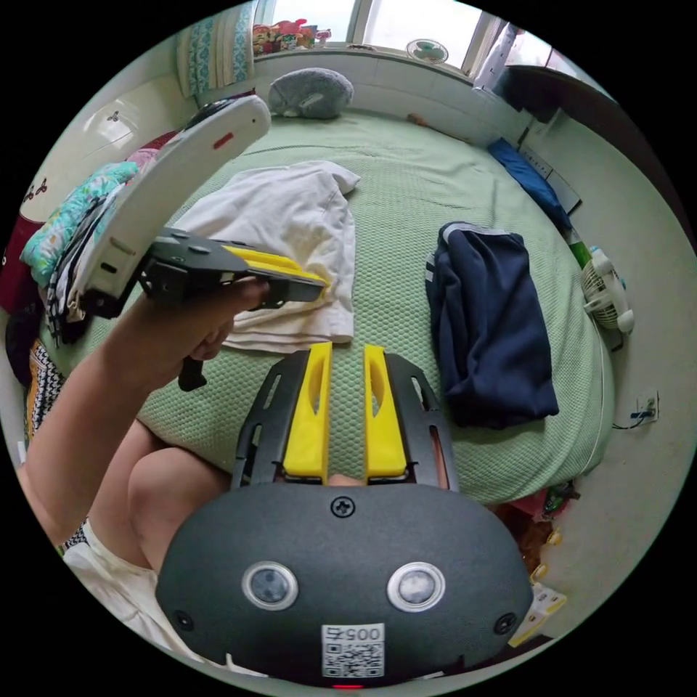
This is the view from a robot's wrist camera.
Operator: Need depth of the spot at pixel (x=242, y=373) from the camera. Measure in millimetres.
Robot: It's 212 millimetres away.
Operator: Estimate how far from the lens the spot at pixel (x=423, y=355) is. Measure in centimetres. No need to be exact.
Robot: The camera is 23 centimetres from the spot at pixel (x=423, y=355).
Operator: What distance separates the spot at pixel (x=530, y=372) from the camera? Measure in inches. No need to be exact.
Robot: Around 9 inches.
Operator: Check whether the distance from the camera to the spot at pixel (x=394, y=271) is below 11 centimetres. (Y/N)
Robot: N
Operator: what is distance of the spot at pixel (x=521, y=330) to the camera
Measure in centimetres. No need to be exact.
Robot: Looks like 23 centimetres.
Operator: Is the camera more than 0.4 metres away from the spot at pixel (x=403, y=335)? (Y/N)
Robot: N
